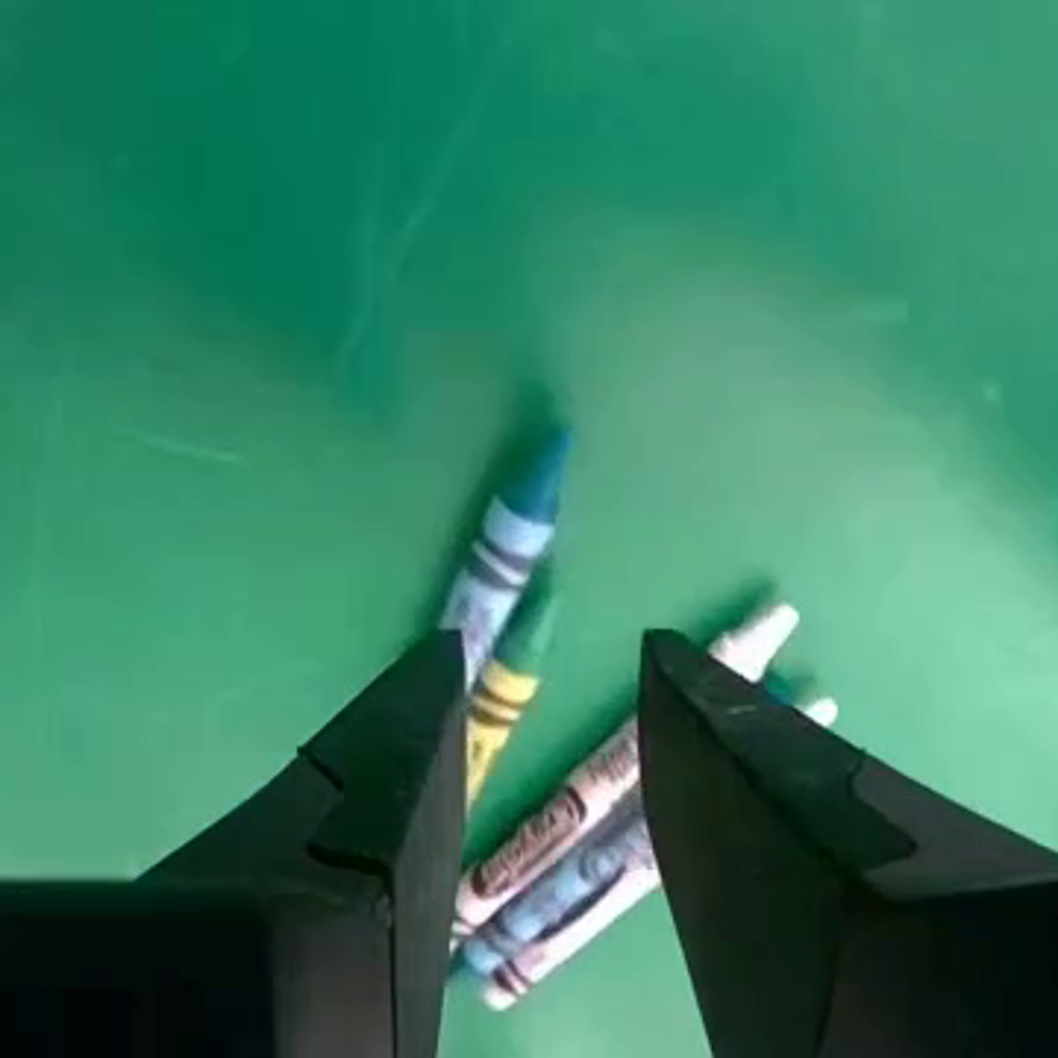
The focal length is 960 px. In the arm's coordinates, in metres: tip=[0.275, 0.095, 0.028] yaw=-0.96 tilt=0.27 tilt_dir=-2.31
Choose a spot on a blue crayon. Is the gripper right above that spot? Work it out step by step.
Blue crayon: at (521, 515)
Where the gripper would land: (549, 549)
Error right in the picture ≈ -0.005 m
Error up in the picture ≈ 0.006 m
Picture right, in the arm's axes = (cos(yaw), sin(yaw)) = (cos(-0.96), sin(-0.96)) = (0.574, -0.819)
Picture up, in the arm's axes = (-sin(yaw), cos(yaw)) = (0.819, 0.574)
Move = error right × picture right + error up × picture up = -0.005 × (0.574, -0.819) + 0.006 × (0.819, 0.574) = (0.002, 0.008) m
New position = tip + move = (0.275, 0.095) + (0.002, 0.008) = (0.277, 0.103) m
Length of the move = √(0.002² + 0.008²) = 0.008 m
Lined up (within 0.02 m)? 0.008 < 0.02, so yes
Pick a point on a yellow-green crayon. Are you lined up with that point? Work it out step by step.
Yellow-green crayon: at (506, 680)
Where the gripper would land: (549, 549)
Error right in the picture ≈ -0.006 m
Error up in the picture ≈ -0.021 m
Picture right, in the arm's axes = (cos(yaw), sin(yaw)) = (cos(-0.96), sin(-0.96)) = (0.574, -0.819)
Picture up, in the arm's axes = (-sin(yaw), cos(yaw)) = (0.819, 0.574)
Move = error right × picture right + error up × picture up = -0.006 × (0.574, -0.819) + (-0.021) × (0.819, 0.574) = (-0.021, -0.007) m
New position = tip + move = (0.275, 0.095) + (-0.021, -0.007) = (0.254, 0.088) m
Length of the move = √((-0.021)² + (-0.007)²) = 0.022 m
Lined up (within 0.02 m)? 0.022 ≥ 0.02, so no
